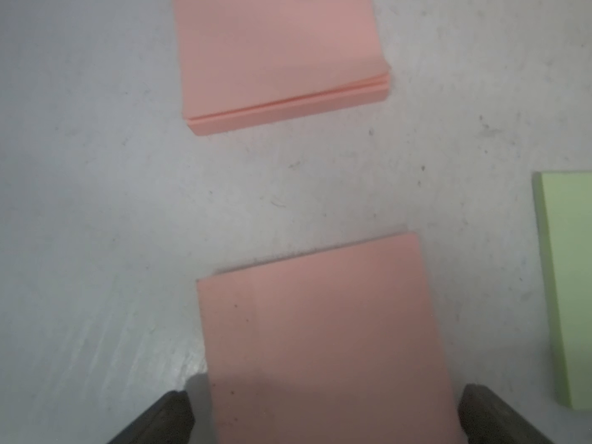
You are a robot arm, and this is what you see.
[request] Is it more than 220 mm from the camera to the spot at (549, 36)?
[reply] no
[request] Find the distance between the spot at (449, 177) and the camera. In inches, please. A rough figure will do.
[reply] The spot at (449, 177) sits about 4 in away.
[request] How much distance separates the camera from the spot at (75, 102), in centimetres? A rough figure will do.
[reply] 12 cm.
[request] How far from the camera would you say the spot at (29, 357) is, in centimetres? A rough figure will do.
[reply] Approximately 10 cm.
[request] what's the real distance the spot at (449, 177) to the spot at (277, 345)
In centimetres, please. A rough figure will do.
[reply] About 9 cm, straight-line.
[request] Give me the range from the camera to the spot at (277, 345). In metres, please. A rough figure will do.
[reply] Depth: 0.09 m.
